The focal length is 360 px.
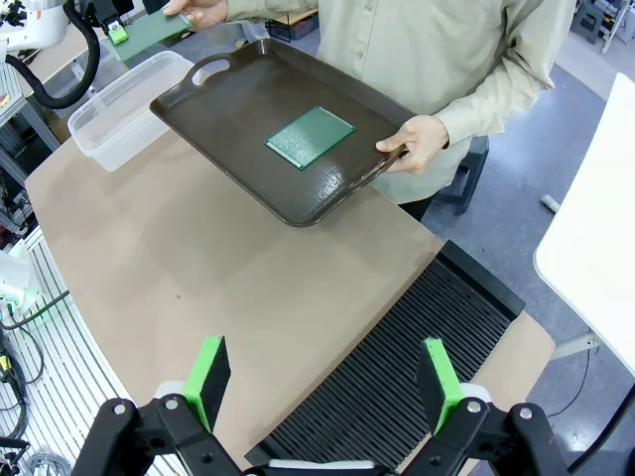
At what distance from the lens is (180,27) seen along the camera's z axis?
48.0 cm

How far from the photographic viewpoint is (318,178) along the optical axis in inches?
19.25

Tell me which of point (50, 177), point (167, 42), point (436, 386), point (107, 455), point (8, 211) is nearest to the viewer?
point (107, 455)

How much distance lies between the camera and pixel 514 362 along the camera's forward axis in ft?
1.758

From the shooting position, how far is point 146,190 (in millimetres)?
704

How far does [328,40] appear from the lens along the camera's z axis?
610mm

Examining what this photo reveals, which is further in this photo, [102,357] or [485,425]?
[102,357]

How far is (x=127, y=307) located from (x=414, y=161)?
0.554 metres

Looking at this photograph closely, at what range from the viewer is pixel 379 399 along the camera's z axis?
51.1 cm

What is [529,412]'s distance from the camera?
86 mm

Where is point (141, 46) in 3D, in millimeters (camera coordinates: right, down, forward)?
(-282, -318, 462)

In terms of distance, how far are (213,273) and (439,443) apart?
587mm

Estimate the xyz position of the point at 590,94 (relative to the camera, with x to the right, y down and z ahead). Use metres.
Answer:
(2.221, -1.226, 2.123)

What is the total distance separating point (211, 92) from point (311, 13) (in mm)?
2054

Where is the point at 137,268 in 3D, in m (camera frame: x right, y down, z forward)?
(-0.347, 0.044, 0.629)

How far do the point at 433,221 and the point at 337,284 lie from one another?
1.202m

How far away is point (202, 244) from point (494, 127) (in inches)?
22.04

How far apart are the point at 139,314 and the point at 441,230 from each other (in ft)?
4.655

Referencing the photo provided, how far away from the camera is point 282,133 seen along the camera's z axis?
20.79 inches

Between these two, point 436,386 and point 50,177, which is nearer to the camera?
point 436,386

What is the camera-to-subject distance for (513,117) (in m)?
1.967

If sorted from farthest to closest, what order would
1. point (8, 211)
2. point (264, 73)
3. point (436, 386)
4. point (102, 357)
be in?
point (8, 211)
point (102, 357)
point (264, 73)
point (436, 386)

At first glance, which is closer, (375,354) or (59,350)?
(375,354)
